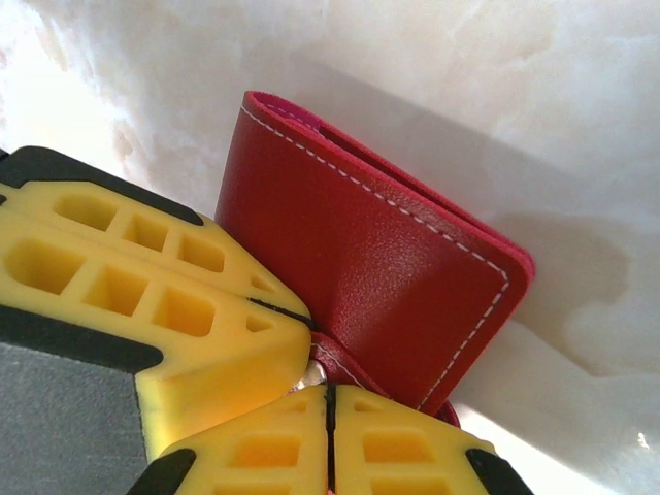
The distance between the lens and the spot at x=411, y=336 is three inches.
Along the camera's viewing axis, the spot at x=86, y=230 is three inches out.
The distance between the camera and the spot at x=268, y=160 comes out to four inches.
